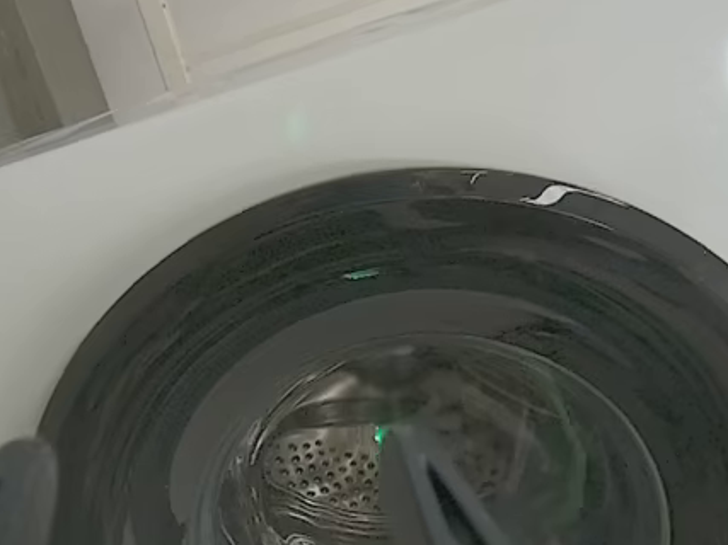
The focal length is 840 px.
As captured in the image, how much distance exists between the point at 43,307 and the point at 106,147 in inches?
3.71

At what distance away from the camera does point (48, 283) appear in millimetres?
426

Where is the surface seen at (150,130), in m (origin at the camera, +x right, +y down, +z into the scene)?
(-0.103, -0.069, 0.404)

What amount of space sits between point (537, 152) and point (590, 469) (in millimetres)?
193

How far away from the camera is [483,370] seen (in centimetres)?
47.7

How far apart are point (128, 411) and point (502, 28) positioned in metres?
0.261

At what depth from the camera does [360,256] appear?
1.345 feet

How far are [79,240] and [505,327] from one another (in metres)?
0.220

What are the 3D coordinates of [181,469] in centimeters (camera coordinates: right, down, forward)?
(-10.2, 11.0, 46.4)

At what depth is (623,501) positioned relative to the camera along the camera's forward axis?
1.637 feet

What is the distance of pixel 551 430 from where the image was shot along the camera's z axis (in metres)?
0.497

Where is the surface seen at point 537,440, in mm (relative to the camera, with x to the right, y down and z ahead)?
(98, 96, 503)

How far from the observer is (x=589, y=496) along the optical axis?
19.93 inches

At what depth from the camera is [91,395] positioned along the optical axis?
1.384 feet

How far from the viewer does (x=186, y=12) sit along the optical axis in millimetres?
1042

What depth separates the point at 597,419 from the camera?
1.564 feet

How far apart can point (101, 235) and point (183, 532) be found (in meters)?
0.183
